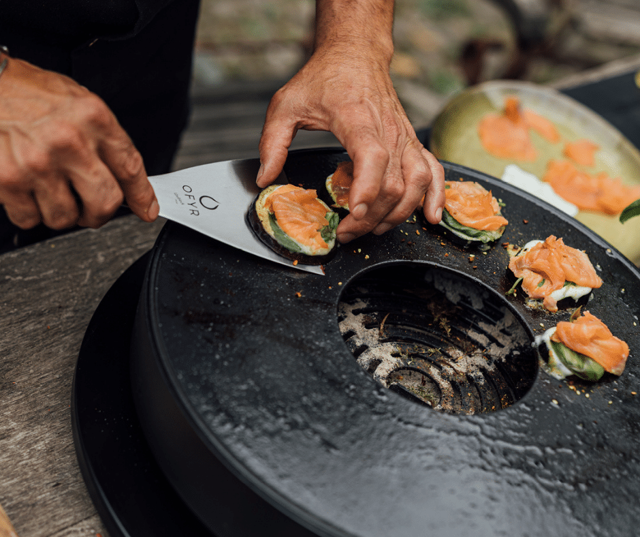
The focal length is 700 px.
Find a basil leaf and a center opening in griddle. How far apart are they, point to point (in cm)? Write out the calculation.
Basil leaf: pixel (469, 230), depth ≈ 51.2 cm
Center opening in griddle: pixel (437, 338), depth ≈ 54.0 cm
Difference in the image plane ≈ 8.4 cm
Depth difference = 54.0 - 51.2 = 2.8 cm
Total distance = sqrt(difference in the image plane^2 + depth difference^2) = sqrt(8.4^2 + 2.8^2) = 8.9 cm
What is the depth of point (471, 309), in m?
0.527
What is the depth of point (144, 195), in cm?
42.6
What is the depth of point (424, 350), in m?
0.530
